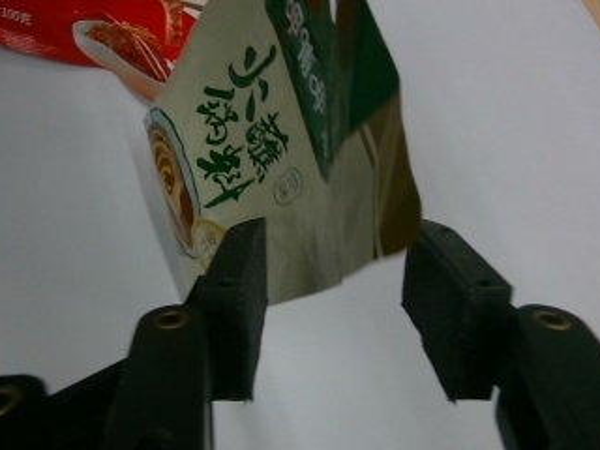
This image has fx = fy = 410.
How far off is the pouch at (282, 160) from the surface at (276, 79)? A string stretched from the surface at (276, 79) to the pouch at (282, 160) would measure 25 mm.
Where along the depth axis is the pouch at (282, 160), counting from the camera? The pouch at (282, 160) has a depth from the camera of 133 mm.
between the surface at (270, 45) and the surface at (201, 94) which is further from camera Comparing how far the surface at (270, 45) and the surface at (201, 94) are from the camera, the farther is the surface at (201, 94).
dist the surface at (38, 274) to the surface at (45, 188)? The segment joining the surface at (38, 274) and the surface at (45, 188) has a length of 48 mm.
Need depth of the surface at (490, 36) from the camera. The surface at (490, 36) has a depth from the camera of 330 mm.
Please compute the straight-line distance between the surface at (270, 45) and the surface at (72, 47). The vector from the surface at (270, 45) to the surface at (72, 47) has a length of 192 mm.
